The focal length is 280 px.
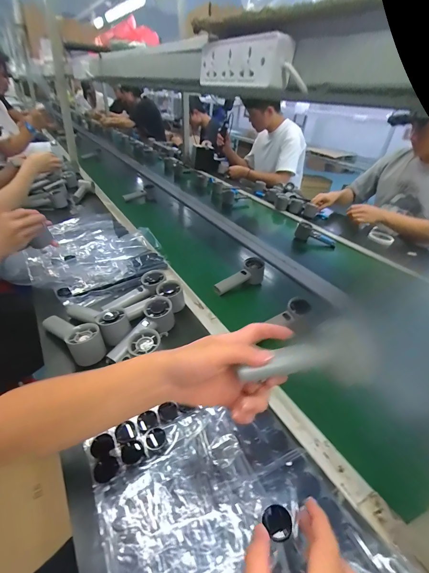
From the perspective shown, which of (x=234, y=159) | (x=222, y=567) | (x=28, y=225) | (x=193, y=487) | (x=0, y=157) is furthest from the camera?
(x=234, y=159)

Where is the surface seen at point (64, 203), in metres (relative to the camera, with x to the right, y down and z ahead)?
(-0.615, -0.340, 1.133)

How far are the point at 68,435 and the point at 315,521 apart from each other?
263 mm

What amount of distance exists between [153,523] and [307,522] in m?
0.176

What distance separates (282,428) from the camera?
1.374 feet

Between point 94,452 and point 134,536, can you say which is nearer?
point 134,536

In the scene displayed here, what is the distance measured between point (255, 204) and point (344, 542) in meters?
1.503

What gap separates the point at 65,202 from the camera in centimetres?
113.4

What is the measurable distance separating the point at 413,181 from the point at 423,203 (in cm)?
12.9

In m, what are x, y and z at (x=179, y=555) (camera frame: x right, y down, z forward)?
(-0.038, 0.290, 0.298)

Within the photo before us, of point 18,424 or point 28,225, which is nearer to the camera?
point 18,424

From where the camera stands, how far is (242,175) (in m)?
1.791

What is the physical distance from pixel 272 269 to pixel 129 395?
587 mm

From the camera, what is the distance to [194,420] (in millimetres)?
411

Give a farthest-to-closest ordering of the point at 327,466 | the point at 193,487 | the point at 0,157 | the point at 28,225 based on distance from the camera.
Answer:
1. the point at 0,157
2. the point at 28,225
3. the point at 327,466
4. the point at 193,487

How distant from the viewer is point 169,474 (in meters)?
0.356

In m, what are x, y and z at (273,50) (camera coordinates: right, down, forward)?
(0.066, -0.268, 0.314)

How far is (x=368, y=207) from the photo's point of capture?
120.8 cm

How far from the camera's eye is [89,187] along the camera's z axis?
1282 millimetres

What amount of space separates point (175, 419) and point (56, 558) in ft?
1.114

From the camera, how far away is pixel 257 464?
1.228 feet

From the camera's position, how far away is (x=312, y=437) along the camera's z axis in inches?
16.64

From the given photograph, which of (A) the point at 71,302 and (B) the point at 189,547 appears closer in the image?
(B) the point at 189,547
